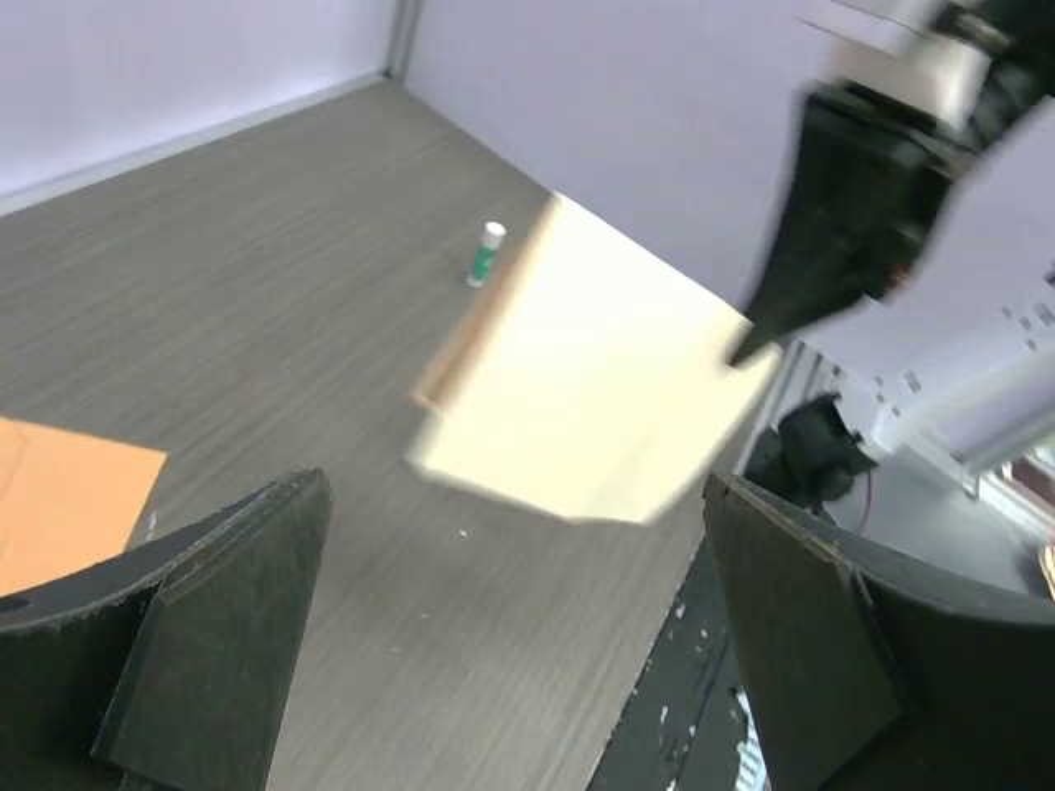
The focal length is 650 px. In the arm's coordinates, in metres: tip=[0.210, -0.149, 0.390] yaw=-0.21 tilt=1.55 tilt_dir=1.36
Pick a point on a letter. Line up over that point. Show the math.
Letter: at (594, 371)
Where the gripper would land: (332, 759)
Error right in the picture ≈ 0.063 m
Error up in the picture ≈ 0.114 m
Picture right, in the arm's axes = (cos(yaw), sin(yaw)) = (cos(-0.21), sin(-0.21)) = (0.978, -0.208)
Picture up, in the arm's axes = (-sin(yaw), cos(yaw)) = (0.208, 0.978)
Move = error right × picture right + error up × picture up = 0.063 × (0.978, -0.208) + 0.114 × (0.208, 0.978) = (0.085, 0.098) m
Target = tip + move = (0.210, -0.149) + (0.085, 0.098) = (0.295, -0.051) m
Distance to move = √(0.085² + 0.098²) = 0.130 m
Lined up before the move (within 0.02 m)? 0.130 ≥ 0.02, so no
